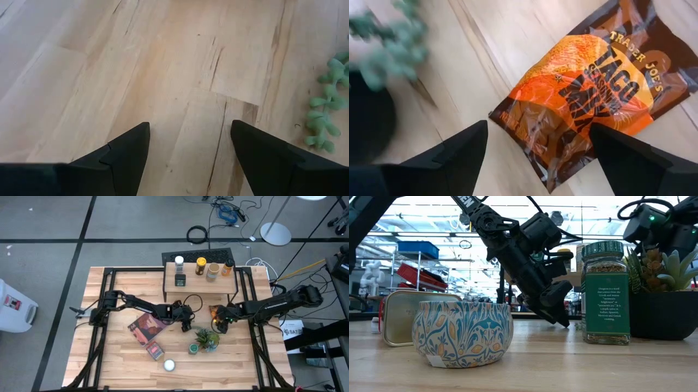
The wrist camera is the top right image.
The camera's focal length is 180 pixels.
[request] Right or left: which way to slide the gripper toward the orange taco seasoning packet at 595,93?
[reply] right
